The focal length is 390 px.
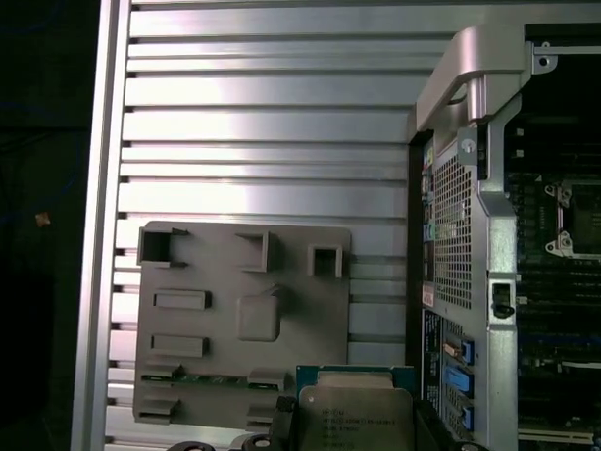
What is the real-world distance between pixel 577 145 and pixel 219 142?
0.356m

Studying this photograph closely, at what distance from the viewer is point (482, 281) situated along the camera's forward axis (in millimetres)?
231

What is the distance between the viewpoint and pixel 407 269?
379mm

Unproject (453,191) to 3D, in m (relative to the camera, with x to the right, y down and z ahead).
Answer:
(0.115, -0.025, 0.293)

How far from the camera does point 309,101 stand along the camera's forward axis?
0.415 m

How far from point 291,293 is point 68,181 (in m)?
1.191

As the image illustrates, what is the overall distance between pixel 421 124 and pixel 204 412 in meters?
0.346

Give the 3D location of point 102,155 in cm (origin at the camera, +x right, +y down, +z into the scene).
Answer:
(-22.0, -7.8, 42.7)

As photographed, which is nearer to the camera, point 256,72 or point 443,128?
point 443,128

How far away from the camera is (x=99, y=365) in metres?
0.406

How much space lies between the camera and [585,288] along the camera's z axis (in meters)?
0.360

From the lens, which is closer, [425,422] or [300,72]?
[425,422]

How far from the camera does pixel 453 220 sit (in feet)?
0.954

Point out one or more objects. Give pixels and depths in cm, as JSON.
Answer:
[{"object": "socket", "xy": [581, 219], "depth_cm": 36.5}, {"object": "chip", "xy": [356, 419], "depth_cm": 12.1}, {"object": "grey fixture tray", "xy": [241, 317], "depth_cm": 25.6}]

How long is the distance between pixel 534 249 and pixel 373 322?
16.8 cm

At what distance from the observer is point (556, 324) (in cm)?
36.0

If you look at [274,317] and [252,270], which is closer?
[274,317]

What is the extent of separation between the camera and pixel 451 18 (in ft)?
1.353
